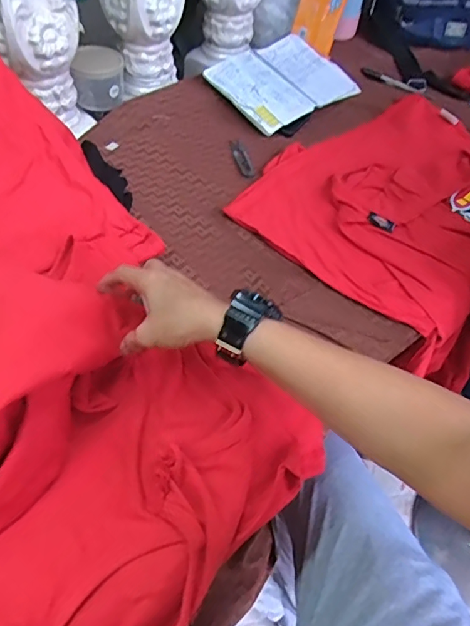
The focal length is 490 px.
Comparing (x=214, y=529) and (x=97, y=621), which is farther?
(x=214, y=529)

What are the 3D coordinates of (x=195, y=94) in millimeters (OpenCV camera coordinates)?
(-72, -399, 900)

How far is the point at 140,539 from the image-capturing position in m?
0.42

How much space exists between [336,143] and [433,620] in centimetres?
68.4

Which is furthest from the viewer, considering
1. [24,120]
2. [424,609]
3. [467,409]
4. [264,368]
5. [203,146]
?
[203,146]

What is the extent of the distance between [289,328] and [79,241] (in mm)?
280

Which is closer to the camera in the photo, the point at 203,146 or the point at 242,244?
the point at 242,244

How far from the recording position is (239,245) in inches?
26.94

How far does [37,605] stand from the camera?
0.38 meters

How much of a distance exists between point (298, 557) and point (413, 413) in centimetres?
32.8

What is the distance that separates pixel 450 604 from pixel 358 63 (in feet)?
3.07

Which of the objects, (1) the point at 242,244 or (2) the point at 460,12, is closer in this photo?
(1) the point at 242,244

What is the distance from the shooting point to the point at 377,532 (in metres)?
0.56

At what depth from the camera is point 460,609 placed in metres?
0.51

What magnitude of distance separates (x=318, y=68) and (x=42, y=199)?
63.0 cm

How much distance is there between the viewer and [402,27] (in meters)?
1.03

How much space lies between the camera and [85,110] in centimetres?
84.8

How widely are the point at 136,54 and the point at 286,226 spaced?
0.44 metres

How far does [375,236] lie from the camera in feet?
2.31

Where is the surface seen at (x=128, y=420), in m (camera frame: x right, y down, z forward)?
(-0.105, 0.107, 0.489)

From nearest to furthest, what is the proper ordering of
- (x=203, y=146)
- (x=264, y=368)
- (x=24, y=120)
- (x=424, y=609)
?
(x=264, y=368), (x=424, y=609), (x=24, y=120), (x=203, y=146)

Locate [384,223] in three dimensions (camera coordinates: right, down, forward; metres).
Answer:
(0.220, -0.132, 0.724)

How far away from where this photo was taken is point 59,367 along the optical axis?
425mm
